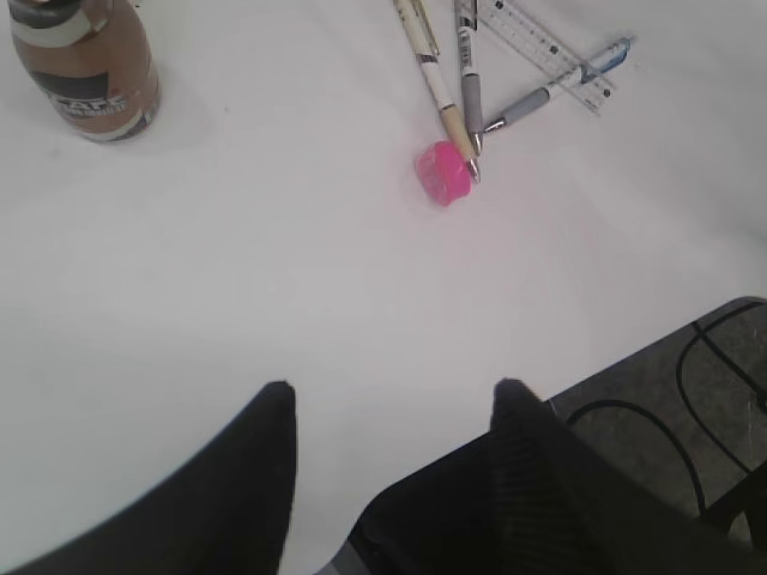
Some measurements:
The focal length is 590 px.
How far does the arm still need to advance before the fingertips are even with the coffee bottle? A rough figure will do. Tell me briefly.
17 centimetres or so.

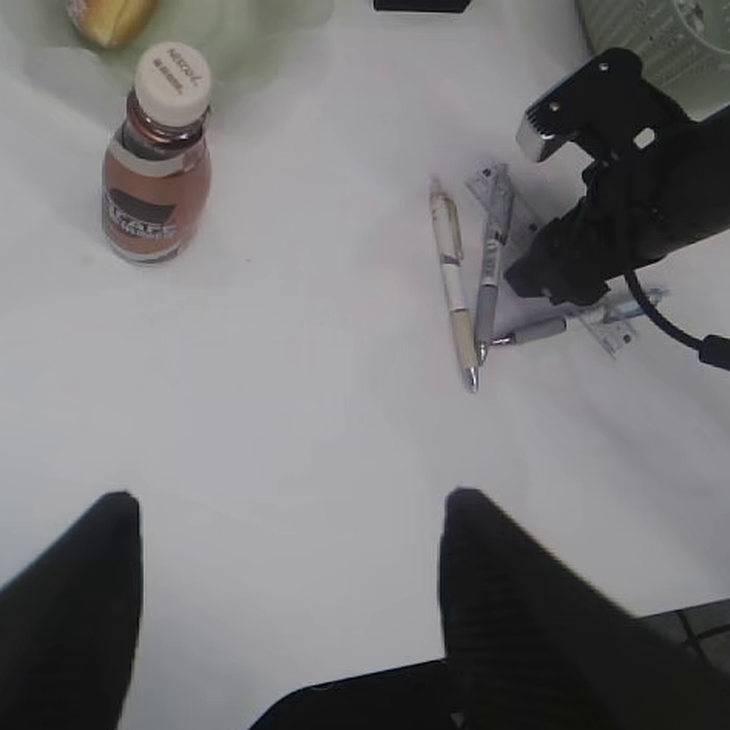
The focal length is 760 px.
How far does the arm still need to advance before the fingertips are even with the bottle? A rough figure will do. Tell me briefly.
27 centimetres or so.

